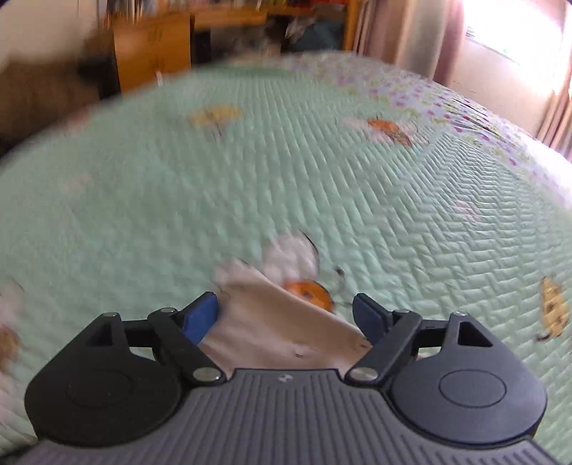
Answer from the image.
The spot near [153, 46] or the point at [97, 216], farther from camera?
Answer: spot near [153, 46]
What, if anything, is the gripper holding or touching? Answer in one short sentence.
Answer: It appears to have a bunched-up, pale beige cloth between its two fingers.
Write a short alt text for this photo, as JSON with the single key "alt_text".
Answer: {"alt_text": "Two black gripper fingers with round pads above a green bedspread, with a blurred room behind"}
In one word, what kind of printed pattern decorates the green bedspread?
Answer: Floral
